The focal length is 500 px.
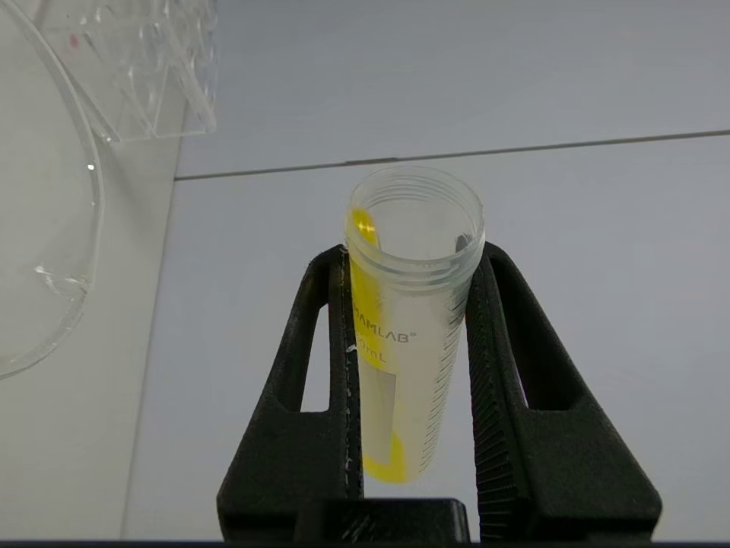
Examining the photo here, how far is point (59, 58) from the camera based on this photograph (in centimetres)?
27.2

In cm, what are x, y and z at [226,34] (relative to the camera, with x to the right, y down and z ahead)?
(-14.5, -24.9, 51.7)

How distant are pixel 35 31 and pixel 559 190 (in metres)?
0.361

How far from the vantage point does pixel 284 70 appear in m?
0.486

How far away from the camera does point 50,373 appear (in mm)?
256

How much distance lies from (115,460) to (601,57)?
512 mm

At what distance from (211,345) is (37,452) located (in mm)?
137

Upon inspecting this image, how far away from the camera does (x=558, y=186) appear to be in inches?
15.84

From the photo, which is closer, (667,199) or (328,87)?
(667,199)

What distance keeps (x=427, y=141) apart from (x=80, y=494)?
14.05 inches

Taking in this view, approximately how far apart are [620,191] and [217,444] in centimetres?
36.0

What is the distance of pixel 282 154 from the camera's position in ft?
1.444

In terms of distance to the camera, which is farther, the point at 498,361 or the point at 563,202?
the point at 563,202

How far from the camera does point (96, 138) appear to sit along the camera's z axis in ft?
1.048

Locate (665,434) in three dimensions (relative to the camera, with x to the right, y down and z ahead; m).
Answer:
(0.193, 0.103, 0.312)

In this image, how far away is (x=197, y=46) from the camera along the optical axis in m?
0.316

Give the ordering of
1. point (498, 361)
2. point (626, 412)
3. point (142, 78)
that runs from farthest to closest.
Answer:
point (626, 412), point (142, 78), point (498, 361)

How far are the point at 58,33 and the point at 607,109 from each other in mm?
411

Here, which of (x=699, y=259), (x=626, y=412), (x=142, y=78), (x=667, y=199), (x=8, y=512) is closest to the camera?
(x=8, y=512)

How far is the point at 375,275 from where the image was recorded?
9.4 cm

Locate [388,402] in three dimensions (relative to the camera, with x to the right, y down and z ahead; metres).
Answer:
(0.006, 0.031, 0.119)

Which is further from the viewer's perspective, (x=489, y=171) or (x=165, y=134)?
(x=489, y=171)

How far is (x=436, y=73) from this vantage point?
466 mm
